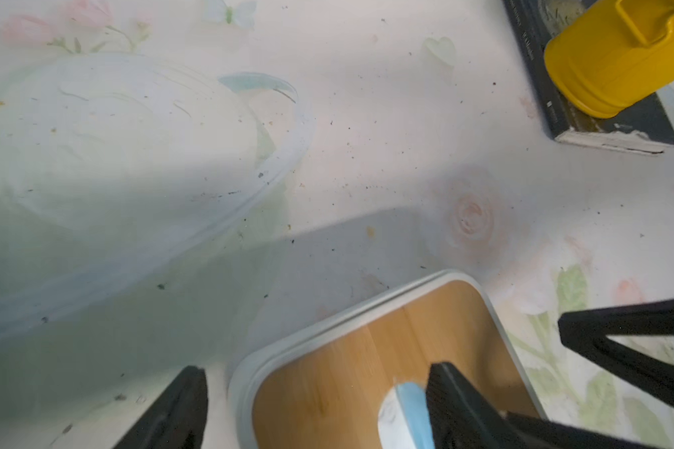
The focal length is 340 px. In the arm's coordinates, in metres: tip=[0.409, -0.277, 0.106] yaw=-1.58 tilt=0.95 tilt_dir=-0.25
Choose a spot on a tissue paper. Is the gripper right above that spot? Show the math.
Tissue paper: at (401, 418)
Where the gripper would land: (289, 365)
Gap right in the picture ~ 0.044 m
Gap up in the picture ~ -0.018 m
Picture right, in the arm's axes = (cos(yaw), sin(yaw)) = (cos(-1.58), sin(-1.58)) = (-0.009, -1.000)
Picture up, in the arm's axes = (-sin(yaw), cos(yaw)) = (1.000, -0.009)
Move = gap right * picture right + gap up * picture up = 0.044 * (-0.009, -1.000) + (-0.018) * (1.000, -0.009) = (-0.018, -0.044) m
Target = tip + move = (0.409, -0.277) + (-0.018, -0.044) = (0.391, -0.321) m
Length of the move = sqrt((-0.018)**2 + (-0.044)**2) = 0.048 m
Lined up (within 0.02 m)? 0.048 >= 0.02, so no
